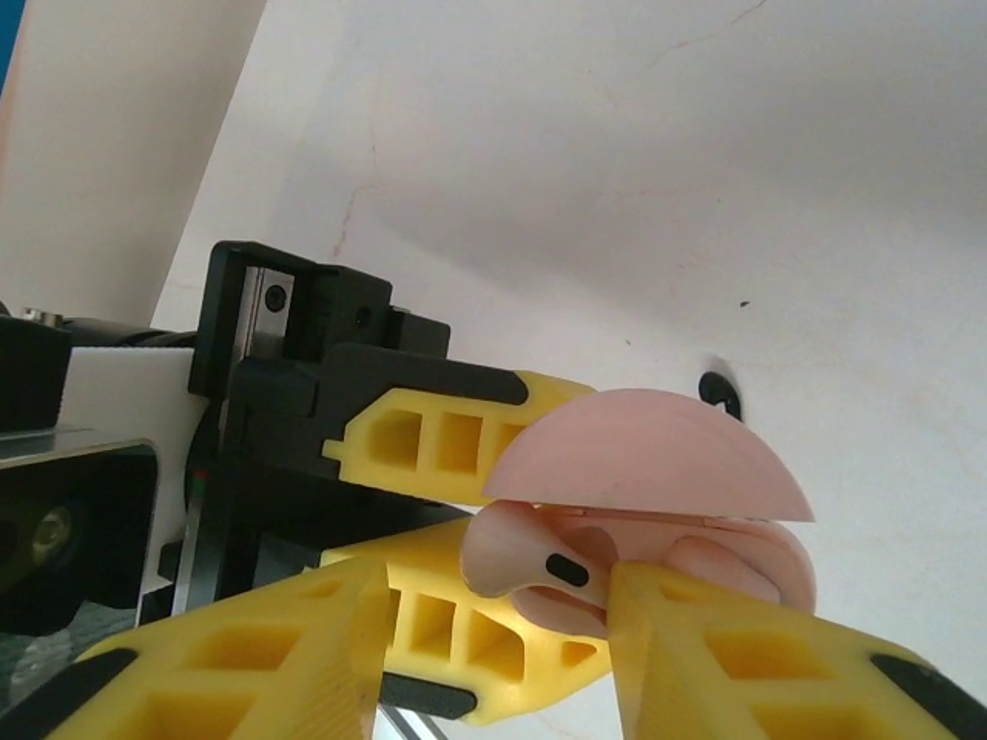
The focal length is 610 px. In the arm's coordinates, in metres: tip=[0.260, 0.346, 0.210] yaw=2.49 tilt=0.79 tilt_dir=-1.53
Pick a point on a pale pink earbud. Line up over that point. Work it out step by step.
Pale pink earbud: at (540, 565)
Spot straight below the gripper: (498, 587)
Offset right in the image: about 0.008 m
Offset up in the image: about 0.005 m
Image right, in the arm's axes = (cos(yaw), sin(yaw)) = (cos(2.49), sin(2.49)) = (-0.795, 0.606)
Image up, in the arm's axes = (-sin(yaw), cos(yaw)) = (-0.606, -0.795)
Move = offset right * image right + offset up * image up = 0.008 * (-0.795, 0.606) + 0.005 * (-0.606, -0.795) = (-0.009, 0.001) m
Goal = tip + move = (0.260, 0.346) + (-0.009, 0.001) = (0.251, 0.347) m
Distance to move = sqrt((-0.009)^2 + 0.001^2) = 0.009 m
Lined up before moving (within 0.02 m)? 0.009 < 0.02, so yes
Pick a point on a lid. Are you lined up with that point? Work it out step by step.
Lid: at (648, 454)
Spot straight below the gripper: (498, 587)
Offset right in the image: about 0.024 m
Offset up in the image: about 0.021 m
Image right, in the arm's axes = (cos(yaw), sin(yaw)) = (cos(2.49), sin(2.49)) = (-0.795, 0.606)
Image up, in the arm's axes = (-sin(yaw), cos(yaw)) = (-0.606, -0.795)
Move = offset right * image right + offset up * image up = 0.024 * (-0.795, 0.606) + 0.021 * (-0.606, -0.795) = (-0.032, -0.002) m
Goal = tip + move = (0.260, 0.346) + (-0.032, -0.002) = (0.228, 0.344) m
Distance to move = sqrt((-0.032)^2 + (-0.002)^2) = 0.032 m
Lined up (within 0.02 m)? 0.032 >= 0.02, so no
